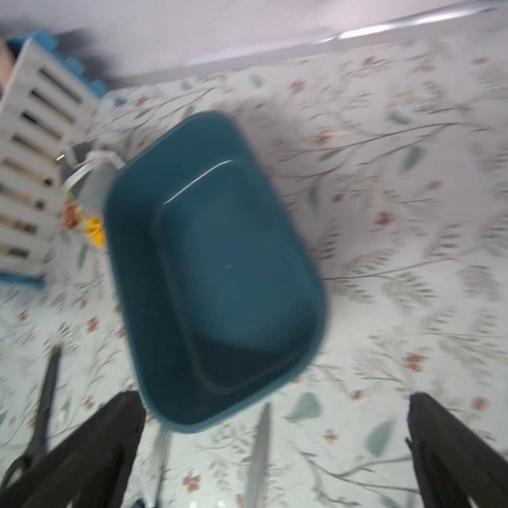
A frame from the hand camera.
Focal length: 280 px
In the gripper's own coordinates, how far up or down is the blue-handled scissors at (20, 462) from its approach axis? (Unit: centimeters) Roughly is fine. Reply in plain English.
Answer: The gripper's vertical error to the blue-handled scissors at (20, 462), expressed in its own frame, is 26 cm down.
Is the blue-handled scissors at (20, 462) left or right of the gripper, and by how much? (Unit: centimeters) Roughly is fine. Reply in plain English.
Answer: The left/right gap between the gripper fingers and the blue-handled scissors at (20, 462) measures 29 cm to the left.
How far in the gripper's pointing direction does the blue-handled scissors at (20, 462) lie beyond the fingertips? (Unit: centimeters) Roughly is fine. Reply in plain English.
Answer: Moving straight along its axis, the tool tip reaches the level of the blue-handled scissors at (20, 462) after 13 cm.
